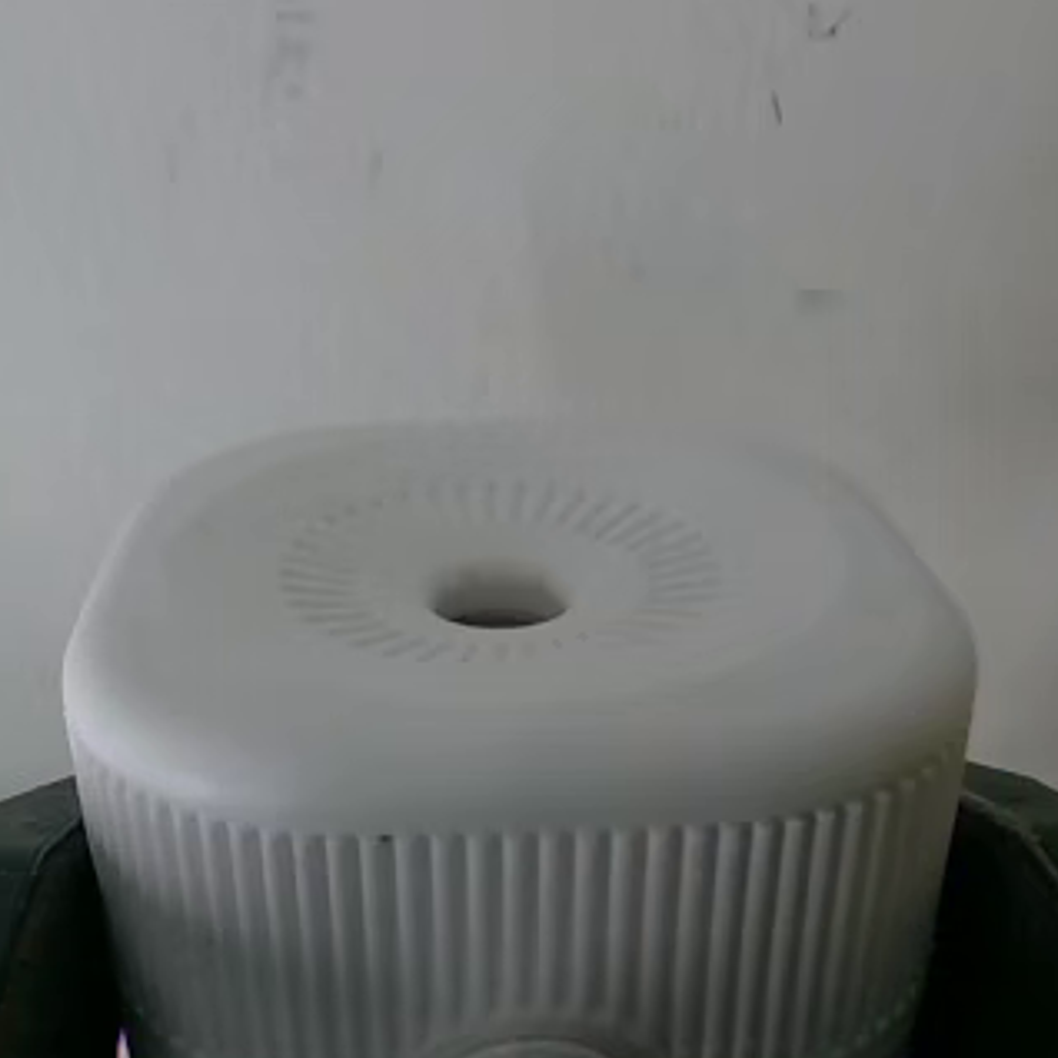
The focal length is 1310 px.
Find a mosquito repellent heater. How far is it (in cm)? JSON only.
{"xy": [517, 826], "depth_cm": 6.7}
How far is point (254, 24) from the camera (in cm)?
15.8
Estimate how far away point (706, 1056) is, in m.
0.07
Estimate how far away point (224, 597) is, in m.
0.08
